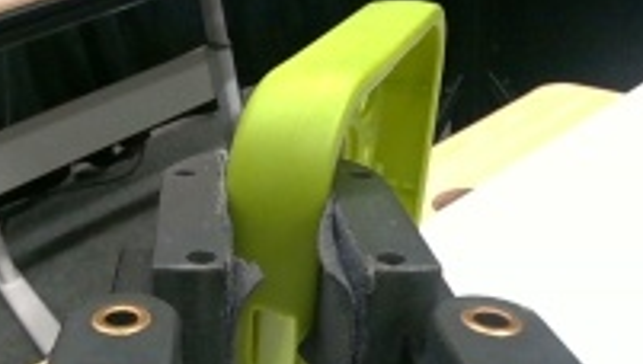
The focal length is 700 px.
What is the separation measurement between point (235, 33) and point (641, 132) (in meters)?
1.971

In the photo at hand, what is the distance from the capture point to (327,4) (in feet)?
8.752

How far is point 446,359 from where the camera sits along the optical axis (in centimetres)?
7.5

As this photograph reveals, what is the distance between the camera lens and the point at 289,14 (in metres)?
2.564

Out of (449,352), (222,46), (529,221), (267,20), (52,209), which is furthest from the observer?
(267,20)

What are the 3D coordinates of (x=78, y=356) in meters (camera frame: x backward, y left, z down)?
(-0.067, 0.025, 0.018)

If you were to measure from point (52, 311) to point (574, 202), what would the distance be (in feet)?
4.536

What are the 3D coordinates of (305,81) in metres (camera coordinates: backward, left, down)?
(-0.107, 0.003, -0.015)

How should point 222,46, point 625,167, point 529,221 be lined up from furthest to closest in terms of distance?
point 222,46 > point 625,167 > point 529,221

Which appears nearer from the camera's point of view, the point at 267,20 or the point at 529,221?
the point at 529,221

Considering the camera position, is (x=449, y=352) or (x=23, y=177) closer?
(x=449, y=352)

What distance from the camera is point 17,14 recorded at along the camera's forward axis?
101.0 centimetres

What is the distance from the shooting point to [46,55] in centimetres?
191.3

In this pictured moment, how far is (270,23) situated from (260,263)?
2492mm

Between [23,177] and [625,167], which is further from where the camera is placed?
[23,177]

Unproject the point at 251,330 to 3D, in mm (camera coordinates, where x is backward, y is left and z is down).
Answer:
(-106, 11, 23)

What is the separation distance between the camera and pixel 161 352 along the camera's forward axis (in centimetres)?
6.9

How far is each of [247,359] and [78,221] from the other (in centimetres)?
198.5

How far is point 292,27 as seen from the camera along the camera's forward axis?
2.588 metres

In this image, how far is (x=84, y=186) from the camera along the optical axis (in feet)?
7.112

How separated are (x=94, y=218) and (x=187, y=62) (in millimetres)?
530

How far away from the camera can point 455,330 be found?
7.7 centimetres

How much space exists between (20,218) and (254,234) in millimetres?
2133
